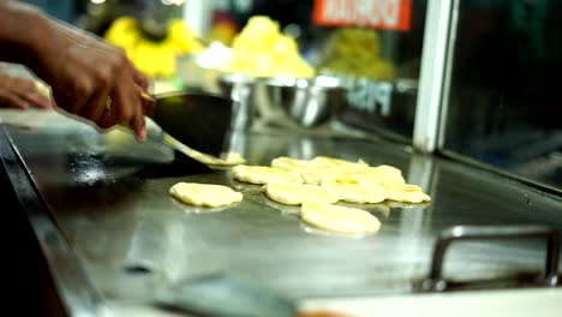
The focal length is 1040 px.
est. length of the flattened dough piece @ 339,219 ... 3.4 inches
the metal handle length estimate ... 4.5 inches
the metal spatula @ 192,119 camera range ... 54.3 inches
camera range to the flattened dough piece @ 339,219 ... 43.5 inches
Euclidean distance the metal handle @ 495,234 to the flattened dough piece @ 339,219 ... 8.3 inches
